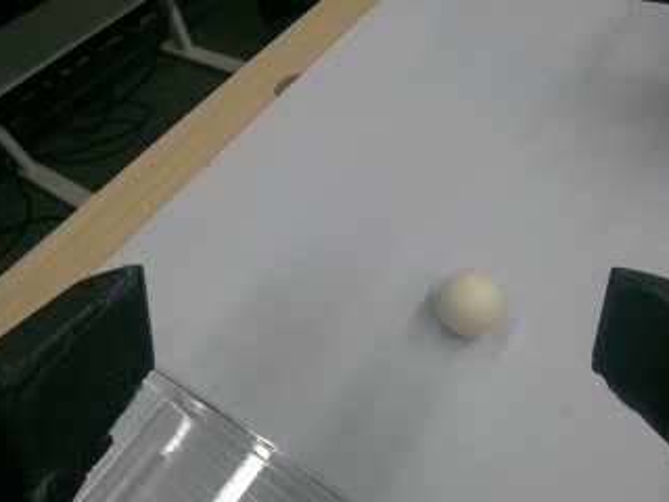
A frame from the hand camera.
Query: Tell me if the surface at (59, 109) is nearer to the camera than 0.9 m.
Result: no
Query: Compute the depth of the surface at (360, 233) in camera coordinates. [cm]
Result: 34.8 cm
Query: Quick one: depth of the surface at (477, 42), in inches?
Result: 18.4 in
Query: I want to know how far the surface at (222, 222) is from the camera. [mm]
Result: 372 mm
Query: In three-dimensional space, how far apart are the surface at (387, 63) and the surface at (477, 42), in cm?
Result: 9.5 cm
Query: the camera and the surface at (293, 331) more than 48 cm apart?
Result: no
